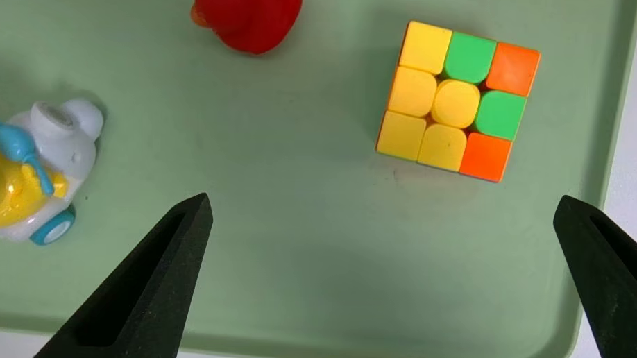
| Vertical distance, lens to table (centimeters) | 25.4 |
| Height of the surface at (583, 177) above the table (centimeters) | 0.0 |
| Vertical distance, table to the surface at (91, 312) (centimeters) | 18.4 |
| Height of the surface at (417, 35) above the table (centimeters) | 5.8 |
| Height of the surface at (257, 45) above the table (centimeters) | 1.9 |
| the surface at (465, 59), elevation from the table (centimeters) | 5.8 |
